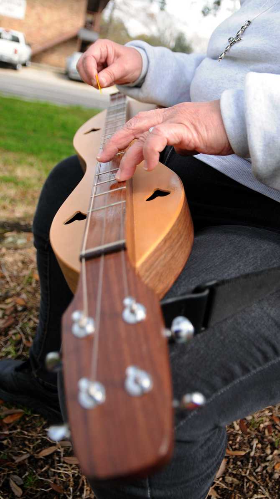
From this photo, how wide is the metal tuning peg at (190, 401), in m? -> Approx. 0.015 m.
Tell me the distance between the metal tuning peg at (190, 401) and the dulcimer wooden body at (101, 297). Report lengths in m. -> Approx. 0.127 m.
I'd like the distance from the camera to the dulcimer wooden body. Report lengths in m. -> Approx. 0.555 m.
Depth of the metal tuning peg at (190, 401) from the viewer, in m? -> Approx. 0.514 m.
